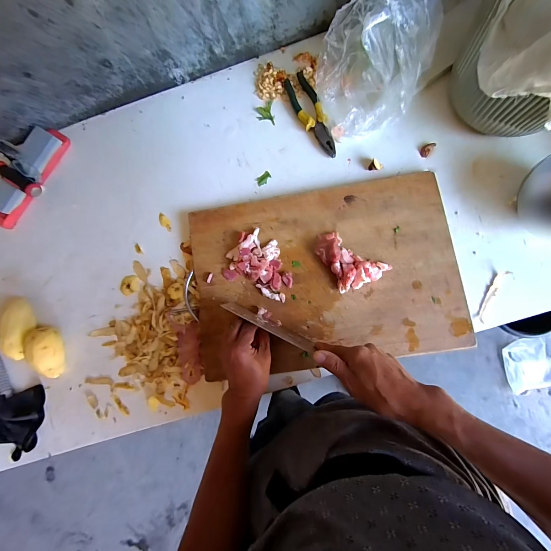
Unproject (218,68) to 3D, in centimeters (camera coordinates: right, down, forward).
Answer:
(-12.9, -46.4, 62.2)

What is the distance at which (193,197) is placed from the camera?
584 mm

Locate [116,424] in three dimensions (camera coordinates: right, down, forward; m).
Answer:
(-0.313, 0.292, 0.545)

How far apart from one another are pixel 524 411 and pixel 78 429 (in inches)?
63.48

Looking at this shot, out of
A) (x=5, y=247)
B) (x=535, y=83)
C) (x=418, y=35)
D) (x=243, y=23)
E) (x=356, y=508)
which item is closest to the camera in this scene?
(x=356, y=508)

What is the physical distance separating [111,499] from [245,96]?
1.770 m

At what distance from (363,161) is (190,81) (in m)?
0.435

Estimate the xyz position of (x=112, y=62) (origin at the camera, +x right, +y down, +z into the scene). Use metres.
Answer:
(-0.319, -0.417, 0.541)

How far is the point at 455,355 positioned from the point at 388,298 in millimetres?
940

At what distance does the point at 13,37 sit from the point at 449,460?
2.971 feet

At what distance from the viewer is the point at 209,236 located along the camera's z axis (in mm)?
545

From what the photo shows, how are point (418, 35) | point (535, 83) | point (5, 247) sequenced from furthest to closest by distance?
point (5, 247), point (418, 35), point (535, 83)

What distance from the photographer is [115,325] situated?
562 mm

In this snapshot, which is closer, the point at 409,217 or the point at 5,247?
the point at 409,217

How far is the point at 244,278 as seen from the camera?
0.529m

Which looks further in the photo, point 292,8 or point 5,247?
point 5,247

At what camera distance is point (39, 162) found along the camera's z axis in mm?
602

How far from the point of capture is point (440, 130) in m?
0.548

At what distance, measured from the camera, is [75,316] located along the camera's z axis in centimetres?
57.6

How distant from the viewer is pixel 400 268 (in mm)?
508

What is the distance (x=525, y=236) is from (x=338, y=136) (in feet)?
1.288

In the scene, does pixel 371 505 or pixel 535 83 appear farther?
pixel 535 83

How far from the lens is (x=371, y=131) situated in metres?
0.558
